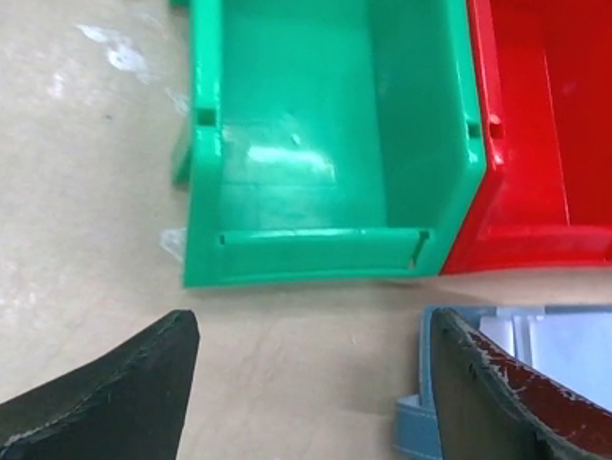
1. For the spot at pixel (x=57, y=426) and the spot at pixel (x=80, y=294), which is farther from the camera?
That would be the spot at pixel (x=80, y=294).
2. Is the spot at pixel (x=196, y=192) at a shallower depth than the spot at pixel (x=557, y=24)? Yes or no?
Yes.
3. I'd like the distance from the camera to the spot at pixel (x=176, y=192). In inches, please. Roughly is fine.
The depth is 11 inches.
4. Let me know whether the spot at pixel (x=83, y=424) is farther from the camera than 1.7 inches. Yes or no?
Yes.
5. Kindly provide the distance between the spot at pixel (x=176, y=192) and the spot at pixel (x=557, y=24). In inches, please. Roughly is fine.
It comes to 10 inches.
